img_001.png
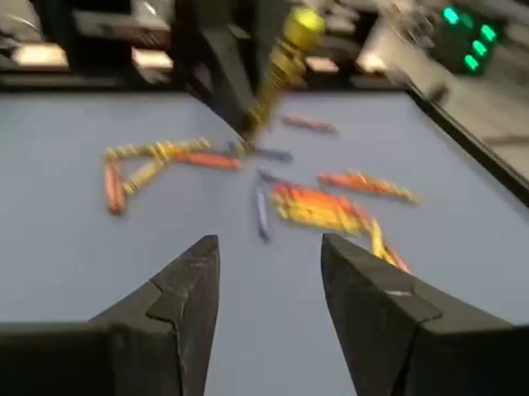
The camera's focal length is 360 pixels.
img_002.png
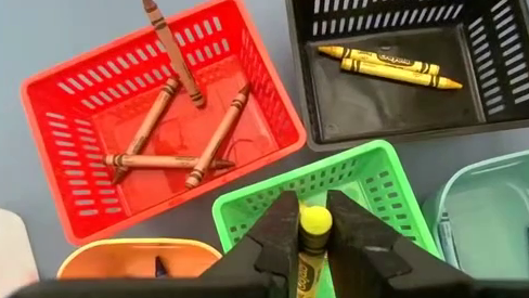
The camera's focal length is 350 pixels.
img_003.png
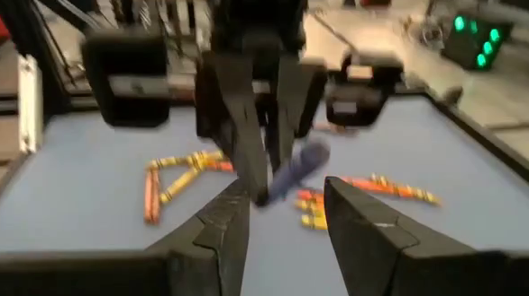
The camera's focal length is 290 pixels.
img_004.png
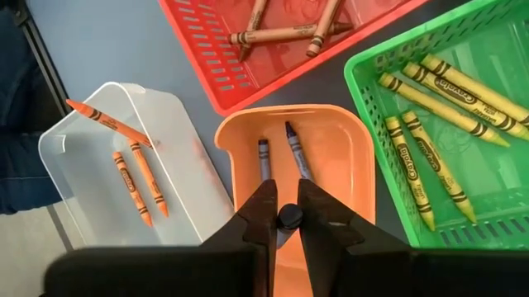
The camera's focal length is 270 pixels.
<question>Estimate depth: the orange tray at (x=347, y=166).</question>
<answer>Approximately 21.0cm.</answer>
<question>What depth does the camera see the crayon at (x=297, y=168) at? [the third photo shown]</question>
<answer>Approximately 10.3cm.</answer>
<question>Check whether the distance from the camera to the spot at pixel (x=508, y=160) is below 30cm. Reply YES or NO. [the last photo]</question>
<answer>YES.</answer>
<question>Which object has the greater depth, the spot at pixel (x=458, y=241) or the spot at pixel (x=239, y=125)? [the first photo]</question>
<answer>The spot at pixel (x=458, y=241).</answer>
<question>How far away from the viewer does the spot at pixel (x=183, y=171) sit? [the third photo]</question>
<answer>Approximately 41.8cm.</answer>
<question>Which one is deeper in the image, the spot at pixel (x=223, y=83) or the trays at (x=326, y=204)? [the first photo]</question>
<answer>The trays at (x=326, y=204).</answer>
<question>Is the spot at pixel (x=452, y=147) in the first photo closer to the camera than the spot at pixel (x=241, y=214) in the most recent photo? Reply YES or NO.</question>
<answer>NO.</answer>
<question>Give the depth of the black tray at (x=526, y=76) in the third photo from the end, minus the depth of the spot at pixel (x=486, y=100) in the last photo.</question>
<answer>5.3cm.</answer>
